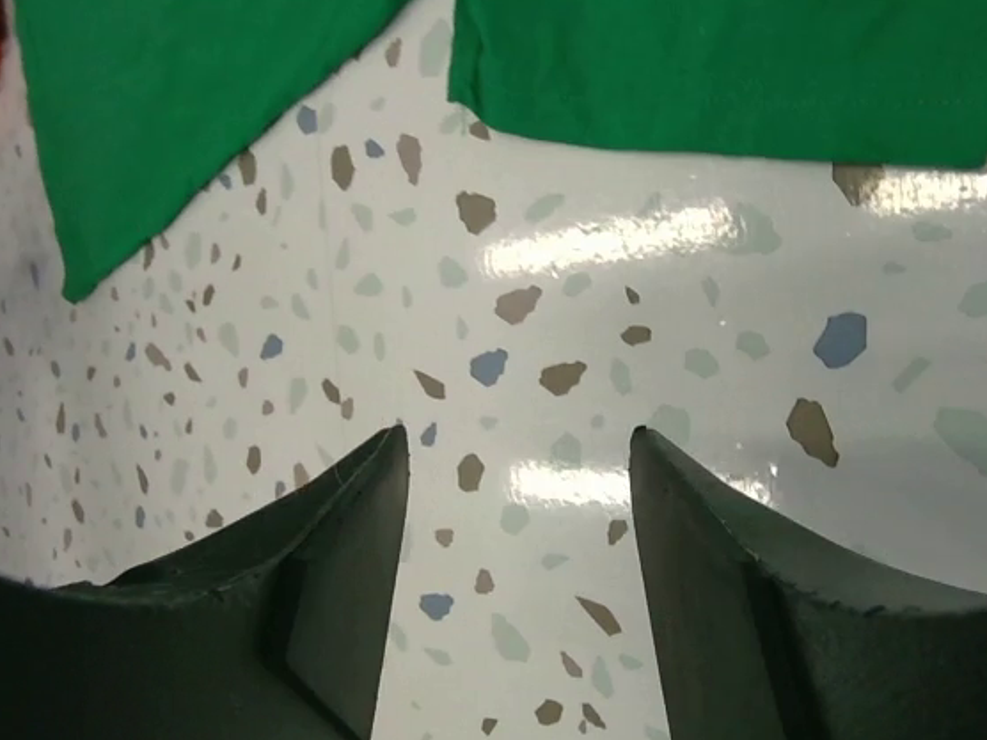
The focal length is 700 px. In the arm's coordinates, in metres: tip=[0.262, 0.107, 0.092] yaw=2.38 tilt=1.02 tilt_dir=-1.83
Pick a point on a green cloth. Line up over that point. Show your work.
Green cloth: at (858, 43)
Where the gripper would land: (680, 413)
Gap right in the image ≈ 0.050 m
Gap up in the image ≈ 0.096 m
Image right, in the arm's axes = (cos(yaw), sin(yaw)) = (cos(2.38), sin(2.38)) = (-0.724, 0.690)
Image up, in the arm's axes = (-sin(yaw), cos(yaw)) = (-0.690, -0.724)
Move = gap right × image right + gap up × image up = 0.050 × (-0.724, 0.690) + 0.096 × (-0.690, -0.724) = (-0.102, -0.035) m
Target = tip + move = (0.262, 0.107) + (-0.102, -0.035) = (0.160, 0.072) m
Length of the move = √((-0.102)² + (-0.035)²) = 0.108 m
Lined up to begin with (within 0.02 m)? 0.108 ≥ 0.02, so no
